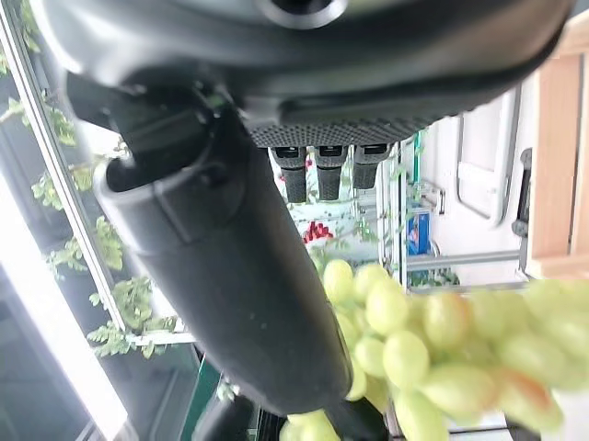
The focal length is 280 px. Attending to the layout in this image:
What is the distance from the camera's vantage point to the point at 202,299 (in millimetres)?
64

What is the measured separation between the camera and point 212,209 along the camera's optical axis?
54mm

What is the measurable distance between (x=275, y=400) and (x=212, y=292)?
50 mm

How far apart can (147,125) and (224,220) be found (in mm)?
22

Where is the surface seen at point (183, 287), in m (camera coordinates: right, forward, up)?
(-0.025, 0.062, -0.013)

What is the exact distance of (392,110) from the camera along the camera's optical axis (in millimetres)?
55

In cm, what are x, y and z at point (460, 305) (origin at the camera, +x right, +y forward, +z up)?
(8.6, 14.0, -4.0)

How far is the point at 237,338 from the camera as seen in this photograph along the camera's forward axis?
0.071 metres

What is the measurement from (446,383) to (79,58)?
0.544 feet

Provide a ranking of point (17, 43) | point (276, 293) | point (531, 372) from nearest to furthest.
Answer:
point (276, 293)
point (531, 372)
point (17, 43)

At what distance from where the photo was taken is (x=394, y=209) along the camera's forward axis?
2.741 ft

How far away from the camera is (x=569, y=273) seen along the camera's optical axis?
39.5 cm

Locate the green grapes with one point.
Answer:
[435,341]

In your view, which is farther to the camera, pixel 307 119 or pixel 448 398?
pixel 448 398

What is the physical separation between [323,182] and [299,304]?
9.4cm

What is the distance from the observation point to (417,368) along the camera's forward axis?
132mm

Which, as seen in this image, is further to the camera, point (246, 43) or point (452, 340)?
point (452, 340)

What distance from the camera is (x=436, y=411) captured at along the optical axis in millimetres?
130
